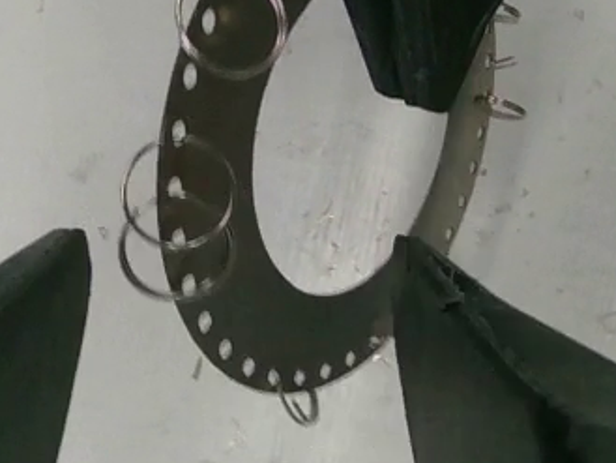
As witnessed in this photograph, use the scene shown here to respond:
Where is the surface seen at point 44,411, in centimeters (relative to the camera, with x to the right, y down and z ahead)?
(-3.9, 2.6, 12.1)

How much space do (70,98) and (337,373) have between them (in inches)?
11.99

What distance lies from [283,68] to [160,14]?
0.264 ft

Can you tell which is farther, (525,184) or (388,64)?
(525,184)

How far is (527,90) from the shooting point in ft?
1.369

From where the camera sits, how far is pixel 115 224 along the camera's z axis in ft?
1.499

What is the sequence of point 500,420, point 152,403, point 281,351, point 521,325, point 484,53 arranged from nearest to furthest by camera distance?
point 500,420
point 521,325
point 281,351
point 484,53
point 152,403

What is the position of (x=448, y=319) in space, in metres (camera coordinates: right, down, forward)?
(0.017, 0.011, 0.101)

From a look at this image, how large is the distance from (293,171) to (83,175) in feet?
0.403

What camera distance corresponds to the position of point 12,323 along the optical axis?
0.341 ft

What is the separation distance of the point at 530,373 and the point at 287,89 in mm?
368

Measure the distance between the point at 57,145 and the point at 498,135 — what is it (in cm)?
24.8

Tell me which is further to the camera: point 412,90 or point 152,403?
point 152,403

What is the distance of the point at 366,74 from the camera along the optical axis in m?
0.432

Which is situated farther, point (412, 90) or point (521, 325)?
point (412, 90)

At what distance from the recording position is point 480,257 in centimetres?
42.2

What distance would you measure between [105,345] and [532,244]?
0.778 ft

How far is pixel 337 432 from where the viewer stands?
17.07 inches

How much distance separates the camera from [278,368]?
0.652 ft

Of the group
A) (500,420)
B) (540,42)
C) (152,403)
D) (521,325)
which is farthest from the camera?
(152,403)

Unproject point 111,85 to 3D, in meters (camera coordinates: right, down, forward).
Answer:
(-0.114, -0.084, 0.458)

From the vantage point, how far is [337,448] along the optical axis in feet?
1.423

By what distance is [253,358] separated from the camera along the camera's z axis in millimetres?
190
